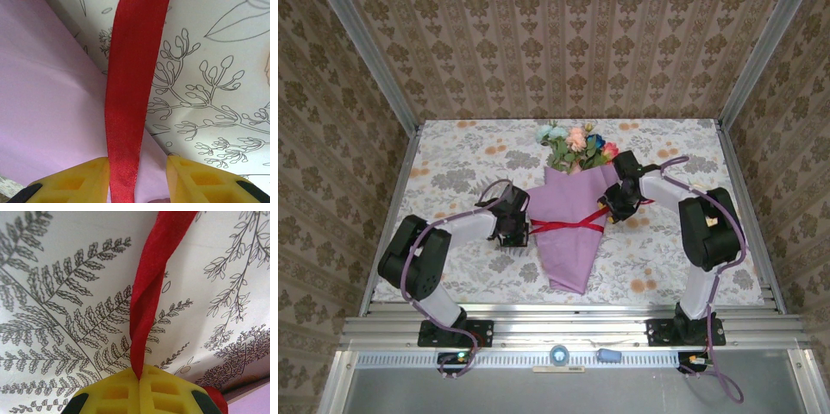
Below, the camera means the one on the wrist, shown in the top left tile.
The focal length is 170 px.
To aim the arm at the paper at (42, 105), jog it 6.1 centimetres to the left and 2.4 centimetres up.
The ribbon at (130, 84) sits 4.5 centimetres from the gripper's fingertips.
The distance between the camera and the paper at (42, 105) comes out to 10.6 centimetres.
